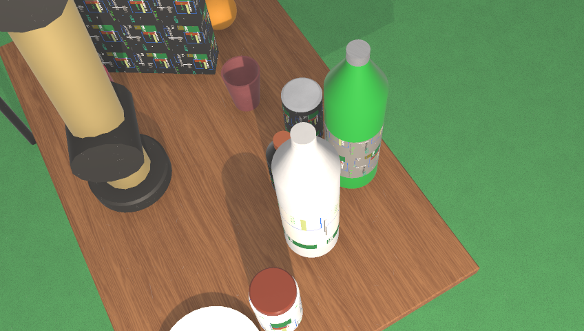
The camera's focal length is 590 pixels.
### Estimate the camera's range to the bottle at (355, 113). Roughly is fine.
78 cm

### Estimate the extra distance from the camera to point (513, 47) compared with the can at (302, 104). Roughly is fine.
112 cm

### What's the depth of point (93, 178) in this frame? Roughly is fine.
88 cm

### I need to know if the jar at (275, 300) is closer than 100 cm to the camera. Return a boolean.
true

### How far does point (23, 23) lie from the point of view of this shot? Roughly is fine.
60 cm

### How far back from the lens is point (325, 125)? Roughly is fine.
87 cm

